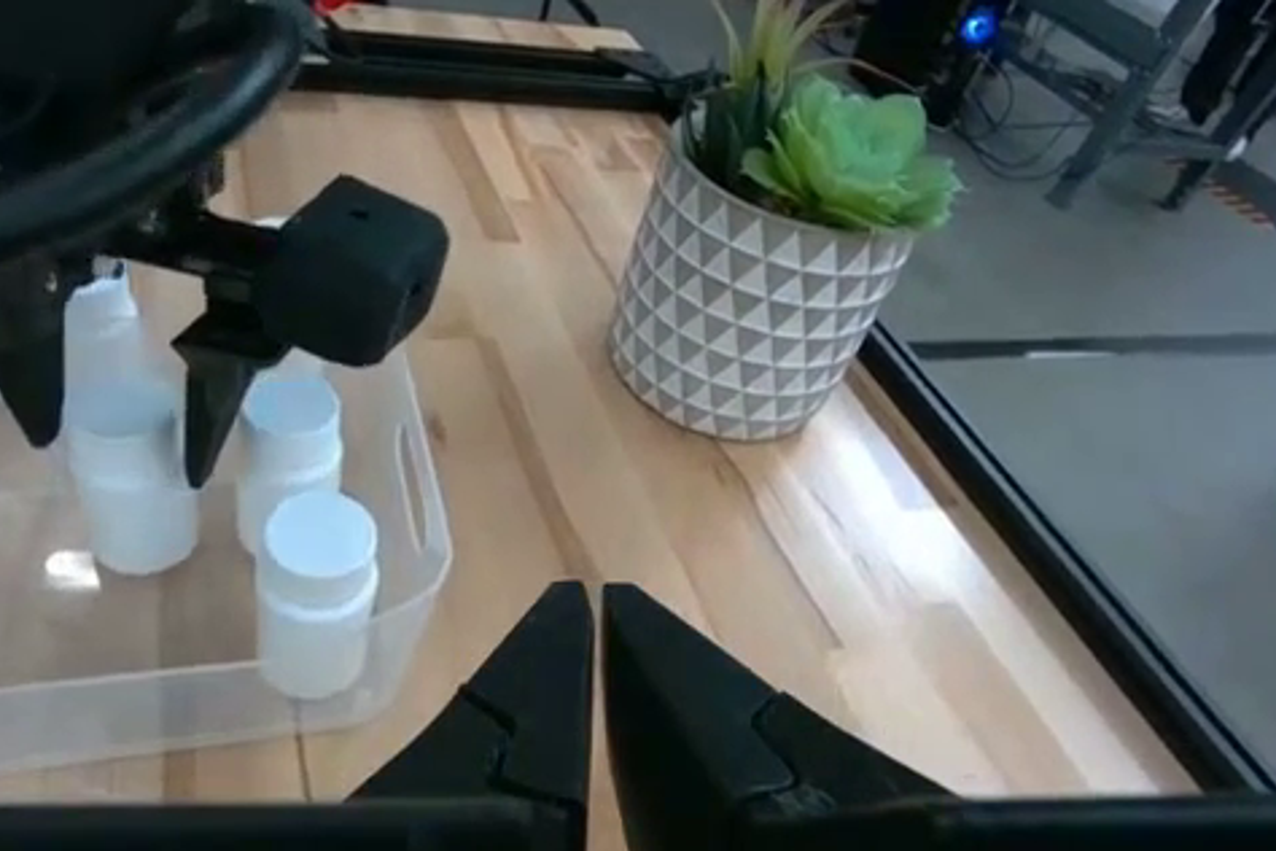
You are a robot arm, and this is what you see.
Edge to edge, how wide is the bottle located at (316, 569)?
Roughly 3.8 centimeters.

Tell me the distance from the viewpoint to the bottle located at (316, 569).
Roughly 26.8 centimeters.

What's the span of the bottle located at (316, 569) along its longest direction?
Roughly 7.1 centimeters.

